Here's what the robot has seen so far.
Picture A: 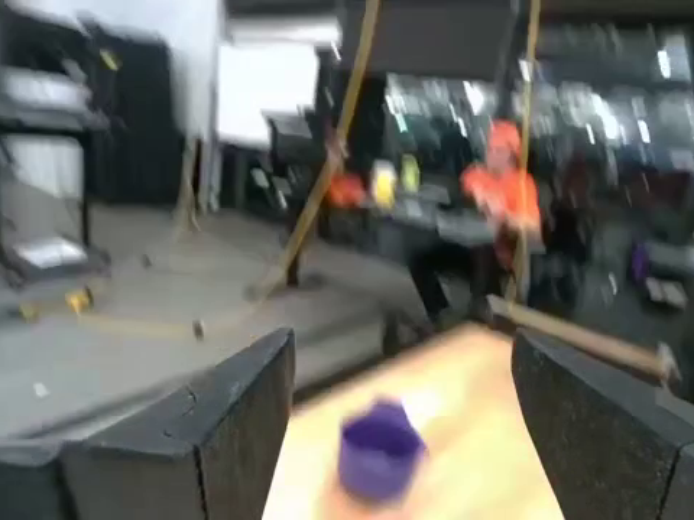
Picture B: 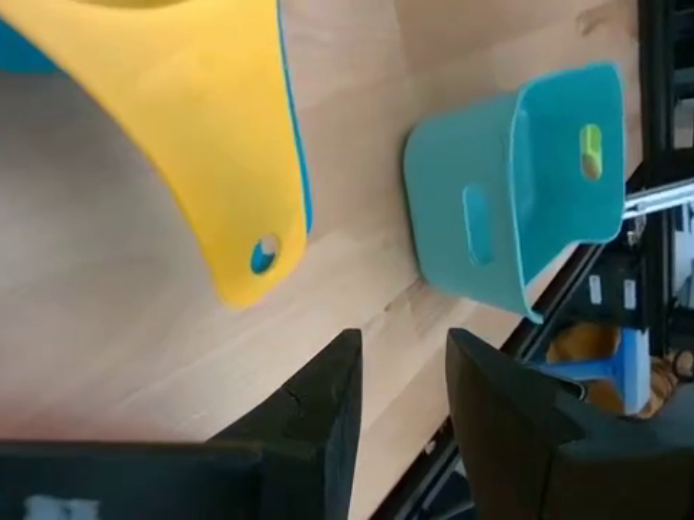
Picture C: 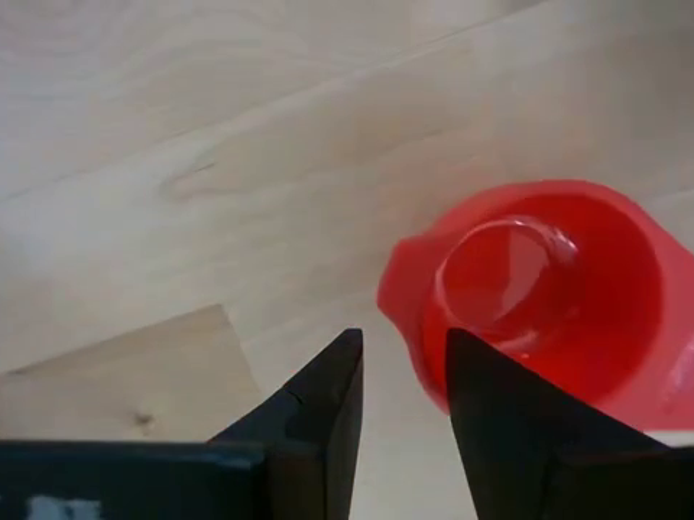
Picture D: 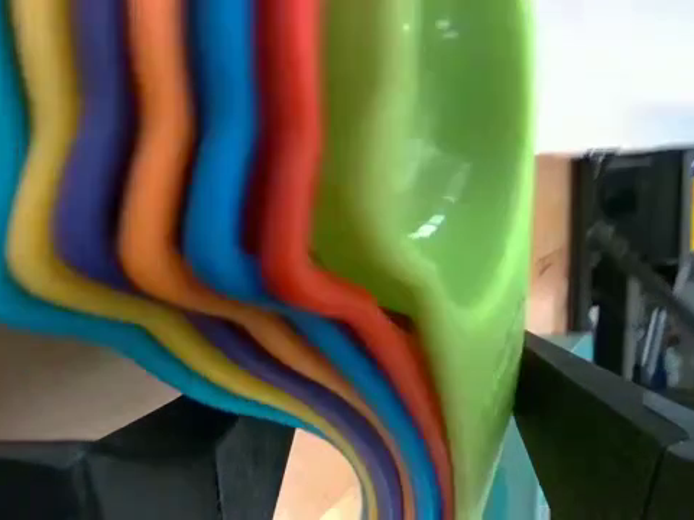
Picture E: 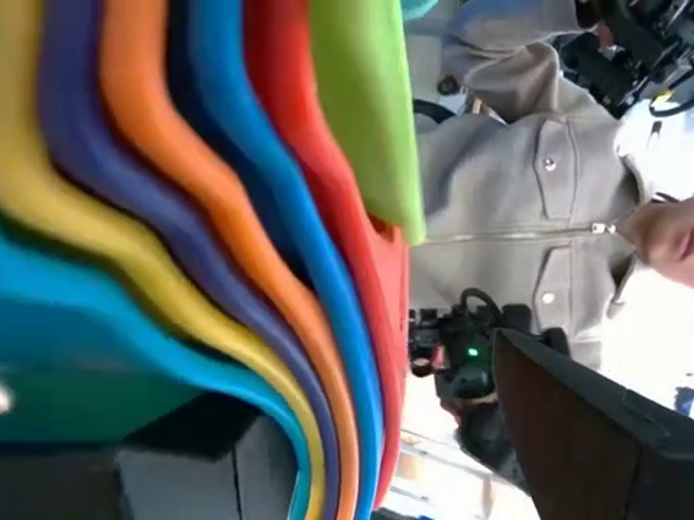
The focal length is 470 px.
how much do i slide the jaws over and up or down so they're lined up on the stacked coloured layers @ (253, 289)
Needs 2.7 centimetres to the left and 2.6 centimetres up to point at the stacked coloured layers @ (253, 289).

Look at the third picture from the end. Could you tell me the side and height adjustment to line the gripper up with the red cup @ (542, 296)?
Approximately 4.3 centimetres to the right and 0.1 centimetres up.

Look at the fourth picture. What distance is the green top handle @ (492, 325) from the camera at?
The depth is 7.4 centimetres.

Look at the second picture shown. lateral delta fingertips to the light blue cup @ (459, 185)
Maybe 3.2 centimetres to the right.

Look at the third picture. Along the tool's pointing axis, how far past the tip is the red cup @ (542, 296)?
2.8 centimetres or so.

